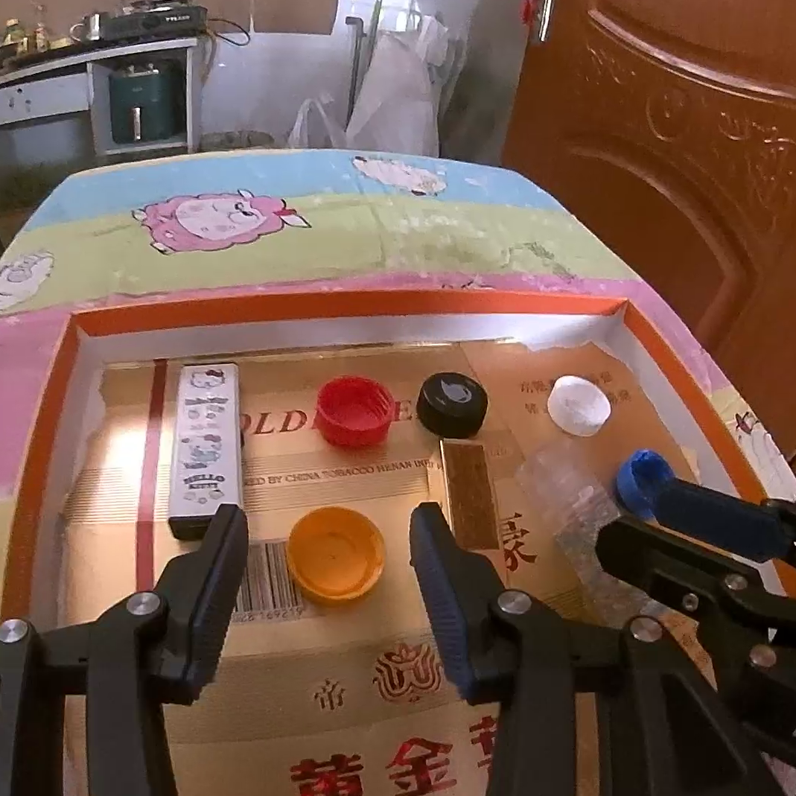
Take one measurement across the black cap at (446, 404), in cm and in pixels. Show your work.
Physical size ≈ 2.9 cm
Endpoints: (418, 396), (485, 415)
Apparent size = √((485 − 418)² + (415 − 396)²) = 70 px
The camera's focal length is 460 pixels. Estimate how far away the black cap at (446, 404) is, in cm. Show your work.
Depth = focal length × physical size ÷ apparent size = 460 × 2.9 ÷ 70 = 19.1 cm
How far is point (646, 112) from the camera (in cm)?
47.2
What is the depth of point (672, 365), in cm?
20.0
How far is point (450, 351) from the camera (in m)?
0.222
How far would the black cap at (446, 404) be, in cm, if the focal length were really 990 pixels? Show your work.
Depth = focal length × physical size ÷ apparent size = 990 × 2.9 ÷ 70 = 41.0 cm
